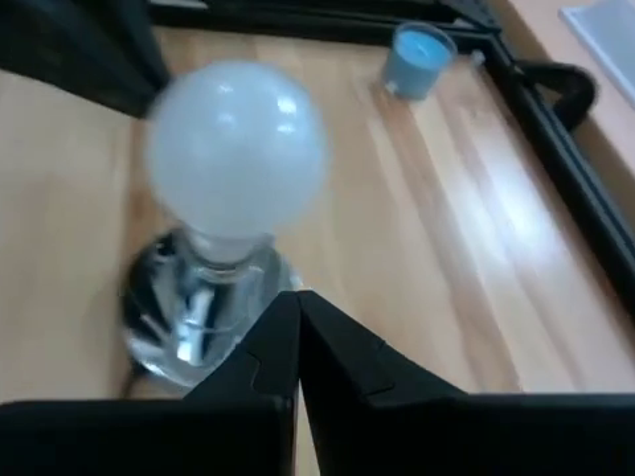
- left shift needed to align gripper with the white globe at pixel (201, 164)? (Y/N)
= Y.
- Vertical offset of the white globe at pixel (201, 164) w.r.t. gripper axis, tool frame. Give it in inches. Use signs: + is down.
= -1.2
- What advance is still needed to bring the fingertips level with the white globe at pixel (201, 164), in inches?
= 1.0
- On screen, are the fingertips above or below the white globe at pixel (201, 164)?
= Below.
